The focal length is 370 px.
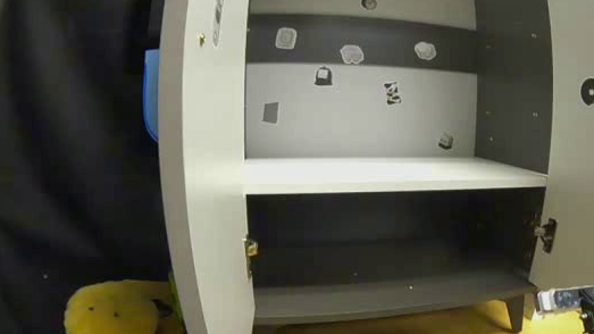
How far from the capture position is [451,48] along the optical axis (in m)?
0.703

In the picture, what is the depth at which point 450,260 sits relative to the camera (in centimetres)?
57.8

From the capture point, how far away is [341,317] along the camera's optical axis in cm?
44.5

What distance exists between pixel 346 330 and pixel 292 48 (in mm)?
609

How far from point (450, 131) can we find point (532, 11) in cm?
34.6

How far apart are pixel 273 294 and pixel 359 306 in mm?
127

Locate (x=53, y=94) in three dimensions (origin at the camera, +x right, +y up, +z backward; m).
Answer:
(-0.602, 0.207, -0.733)

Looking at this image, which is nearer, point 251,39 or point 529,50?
point 529,50

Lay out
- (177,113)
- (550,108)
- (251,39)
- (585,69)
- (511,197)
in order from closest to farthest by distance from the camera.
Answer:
1. (177,113)
2. (585,69)
3. (550,108)
4. (511,197)
5. (251,39)

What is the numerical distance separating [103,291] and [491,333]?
0.669m

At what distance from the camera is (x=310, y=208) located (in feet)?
2.364

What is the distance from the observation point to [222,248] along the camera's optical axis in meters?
0.288

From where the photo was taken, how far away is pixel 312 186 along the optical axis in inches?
17.60

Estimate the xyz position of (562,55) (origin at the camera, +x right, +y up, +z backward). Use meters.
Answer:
(0.387, 0.200, -0.412)

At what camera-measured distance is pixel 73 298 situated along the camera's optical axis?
0.474m

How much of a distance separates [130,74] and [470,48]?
0.777 metres

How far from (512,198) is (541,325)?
0.286 metres

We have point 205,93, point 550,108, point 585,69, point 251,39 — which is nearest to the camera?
point 205,93

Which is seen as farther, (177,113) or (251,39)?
(251,39)

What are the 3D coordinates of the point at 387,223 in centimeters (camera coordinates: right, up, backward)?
(18.9, -13.3, -73.2)

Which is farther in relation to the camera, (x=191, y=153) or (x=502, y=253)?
(x=502, y=253)

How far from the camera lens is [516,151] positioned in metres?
0.565

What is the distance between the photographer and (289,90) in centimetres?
70.2
